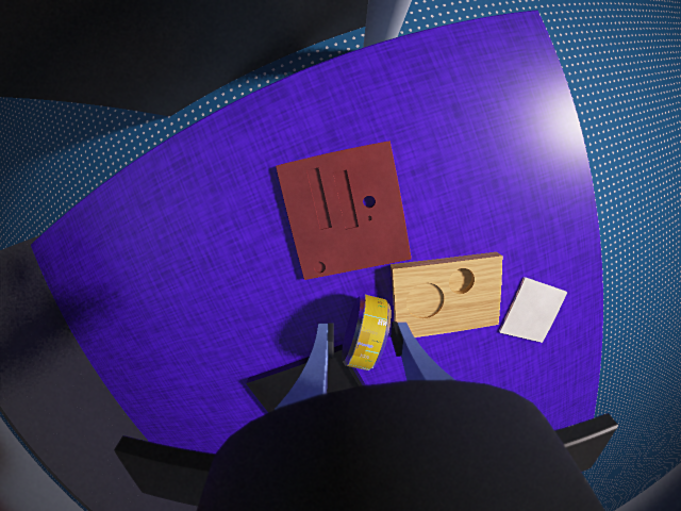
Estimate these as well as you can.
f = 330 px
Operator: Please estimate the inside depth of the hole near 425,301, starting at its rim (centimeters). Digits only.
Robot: 0.4
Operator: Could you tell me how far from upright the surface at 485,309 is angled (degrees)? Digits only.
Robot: 90
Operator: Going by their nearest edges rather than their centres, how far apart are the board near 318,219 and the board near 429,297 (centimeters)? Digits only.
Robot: 0.4
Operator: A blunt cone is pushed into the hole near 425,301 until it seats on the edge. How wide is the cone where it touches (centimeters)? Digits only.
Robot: 4.7
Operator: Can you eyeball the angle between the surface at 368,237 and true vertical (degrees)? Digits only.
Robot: 90
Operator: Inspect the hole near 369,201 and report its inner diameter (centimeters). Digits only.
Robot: 1.4
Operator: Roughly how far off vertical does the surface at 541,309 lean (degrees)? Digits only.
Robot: 90
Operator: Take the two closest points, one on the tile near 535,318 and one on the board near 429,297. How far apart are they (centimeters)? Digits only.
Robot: 1.8
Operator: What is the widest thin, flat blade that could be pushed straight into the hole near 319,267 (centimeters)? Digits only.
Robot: 1.4
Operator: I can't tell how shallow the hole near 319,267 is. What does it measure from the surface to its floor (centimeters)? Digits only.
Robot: 0.4
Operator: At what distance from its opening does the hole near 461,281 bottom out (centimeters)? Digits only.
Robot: 1.0
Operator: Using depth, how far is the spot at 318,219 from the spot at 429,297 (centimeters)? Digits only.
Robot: 16.1
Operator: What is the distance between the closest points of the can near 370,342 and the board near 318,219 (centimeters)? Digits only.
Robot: 2.9
